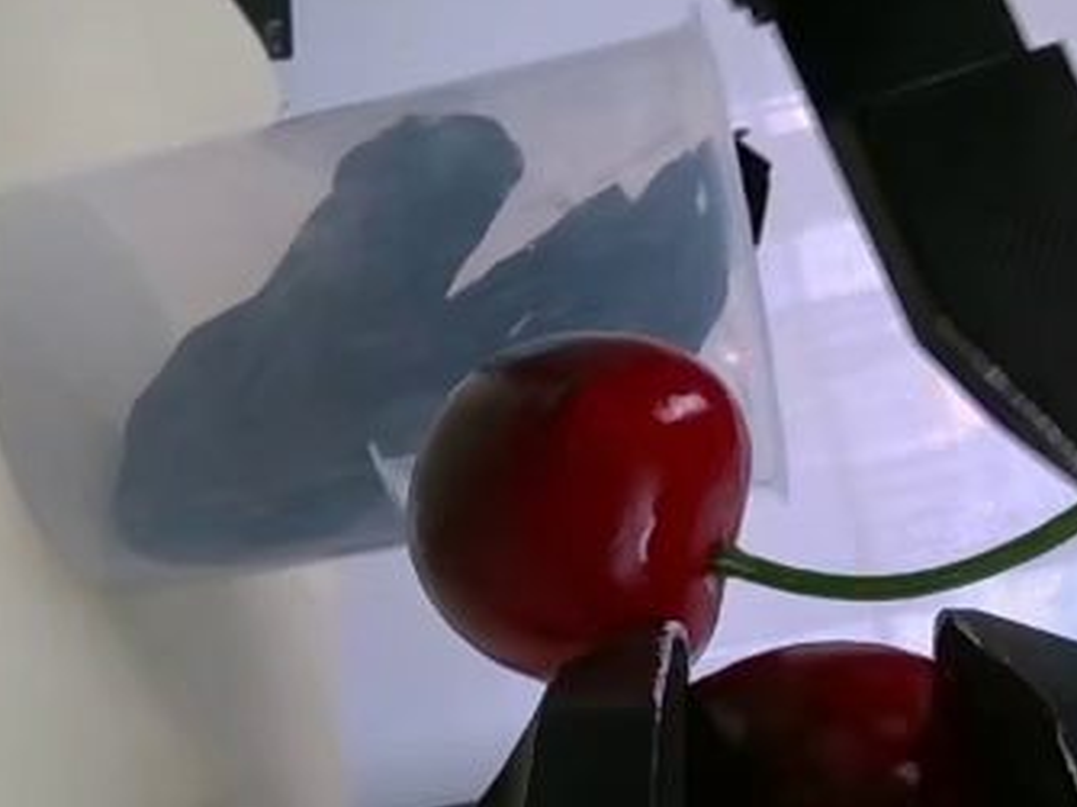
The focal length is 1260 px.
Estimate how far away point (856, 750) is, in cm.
8.8
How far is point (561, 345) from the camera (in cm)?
11.1
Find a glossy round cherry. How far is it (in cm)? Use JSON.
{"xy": [583, 471], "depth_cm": 10.1}
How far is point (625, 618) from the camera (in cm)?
10.4
